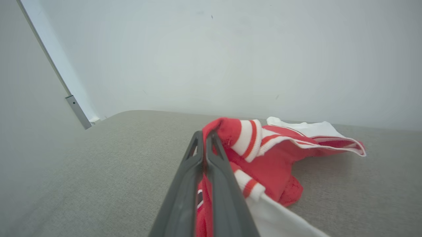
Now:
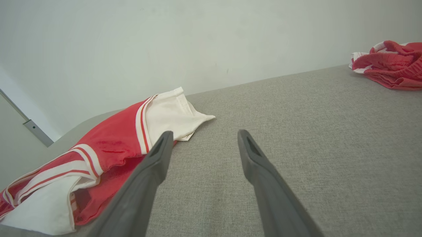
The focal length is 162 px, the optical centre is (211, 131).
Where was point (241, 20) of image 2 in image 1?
[310, 47]
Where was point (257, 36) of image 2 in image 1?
[325, 68]
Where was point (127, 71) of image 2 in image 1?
[170, 76]
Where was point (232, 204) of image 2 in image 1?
out of view
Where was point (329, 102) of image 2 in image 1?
out of view
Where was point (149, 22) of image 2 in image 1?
[204, 33]
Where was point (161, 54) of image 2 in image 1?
[208, 67]
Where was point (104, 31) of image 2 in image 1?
[156, 34]
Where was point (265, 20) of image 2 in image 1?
[340, 53]
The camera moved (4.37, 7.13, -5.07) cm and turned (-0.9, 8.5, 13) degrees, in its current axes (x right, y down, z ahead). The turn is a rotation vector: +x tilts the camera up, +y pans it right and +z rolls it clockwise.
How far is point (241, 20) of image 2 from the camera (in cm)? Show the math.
In image 1: (310, 47)
Lens distortion: small
Corrected for the turn = (310, 47) rotated by (0.9, -8.5, -13) degrees = (261, 33)
Parallax in x = 261 - 241 = 20 px
Pixels from centre = 261 - 211 = 50 px
Depth = (focal length * move right - pixels from centre * move ahead) / parallax = (162 * 4.37 - 50 * (-5.07)) / 20 = (707.94 - (-253.5)) / 20 = 961.44 / 20 = 48.1 cm
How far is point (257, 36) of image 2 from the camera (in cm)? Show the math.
In image 1: (325, 68)
Lens distortion: small
Corrected for the turn = (325, 68) rotated by (0.9, -8.5, -13) degrees = (278, 50)
Parallax in x = 278 - 257 = 21 px
Pixels from centre = 278 - 211 = 67 px
Depth = (focal length * move right - pixels from centre * move ahead) / parallax = (162 * 4.37 - 67 * (-5.07)) / 21 = (707.94 - (-339.69)) / 21 = 1047.63 / 21 = 49.9 cm
